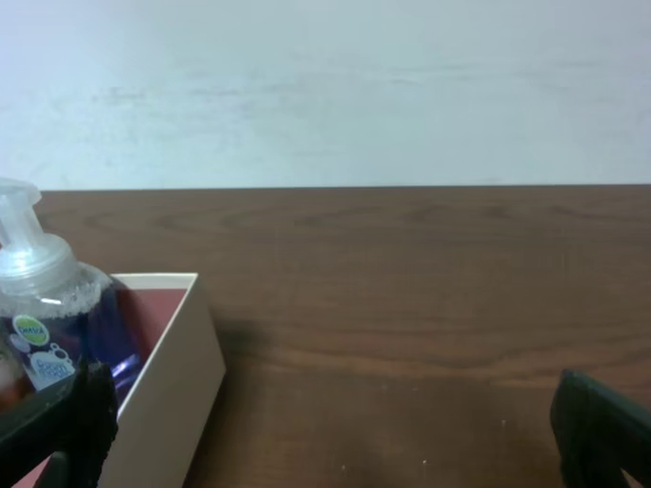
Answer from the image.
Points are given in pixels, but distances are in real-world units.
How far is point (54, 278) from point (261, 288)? ~19.9 cm
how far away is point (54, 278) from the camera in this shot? ~25.8 cm
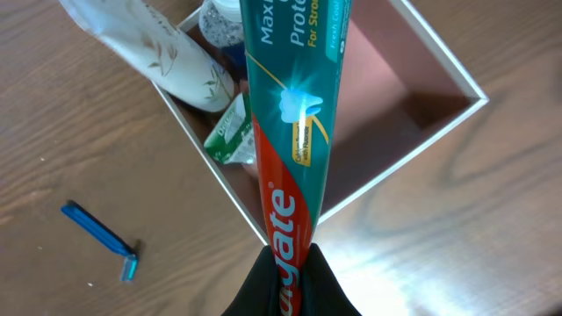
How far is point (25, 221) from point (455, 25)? ~52.8 cm
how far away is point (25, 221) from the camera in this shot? ~33.1 cm
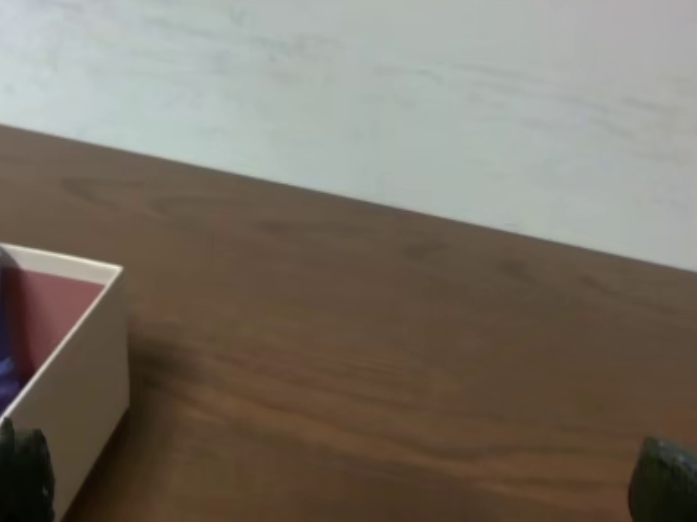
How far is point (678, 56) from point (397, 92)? ~24.4 cm
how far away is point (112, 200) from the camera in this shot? ~53.4 cm
